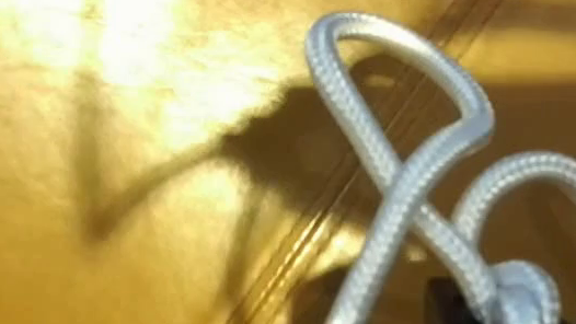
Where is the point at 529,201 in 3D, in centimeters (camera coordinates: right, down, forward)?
(7.9, 1.3, 25.9)

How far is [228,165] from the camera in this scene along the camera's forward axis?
27.7 cm

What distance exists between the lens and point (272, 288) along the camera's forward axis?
0.27 meters

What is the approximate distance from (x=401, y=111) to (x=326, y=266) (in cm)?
5.8

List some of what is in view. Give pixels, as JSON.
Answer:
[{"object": "thin white braided rope", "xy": [404, 189]}]

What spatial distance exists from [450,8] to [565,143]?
0.06 metres

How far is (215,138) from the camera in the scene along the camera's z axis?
0.28 m

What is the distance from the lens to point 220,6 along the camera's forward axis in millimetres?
280

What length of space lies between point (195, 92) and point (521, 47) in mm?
110

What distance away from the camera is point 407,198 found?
0.548ft

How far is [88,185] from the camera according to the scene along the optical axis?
0.28 meters

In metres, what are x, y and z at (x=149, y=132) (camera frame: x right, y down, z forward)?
(-0.047, -0.009, 0.281)

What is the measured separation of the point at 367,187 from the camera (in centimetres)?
27.0

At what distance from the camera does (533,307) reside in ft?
0.49

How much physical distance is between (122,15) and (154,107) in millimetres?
33
